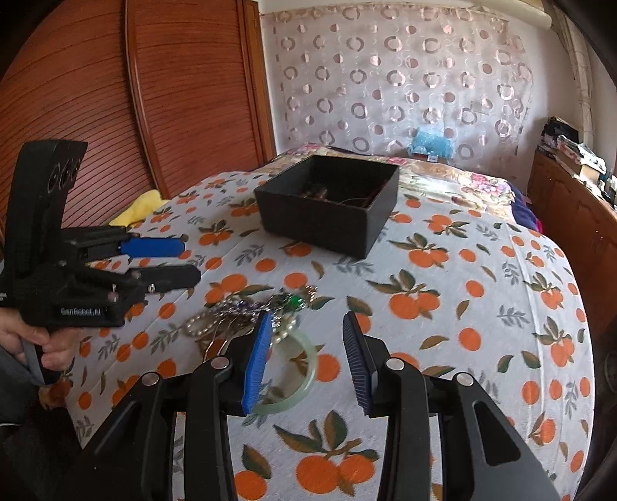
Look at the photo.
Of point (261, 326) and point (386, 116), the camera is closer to point (261, 326).
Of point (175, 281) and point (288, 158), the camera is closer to point (175, 281).
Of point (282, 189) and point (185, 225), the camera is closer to point (282, 189).
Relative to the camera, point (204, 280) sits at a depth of 22.7 centimeters.
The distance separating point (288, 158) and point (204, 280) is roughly 122.7 centimeters.
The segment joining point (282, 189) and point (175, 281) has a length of 17.9 centimeters.
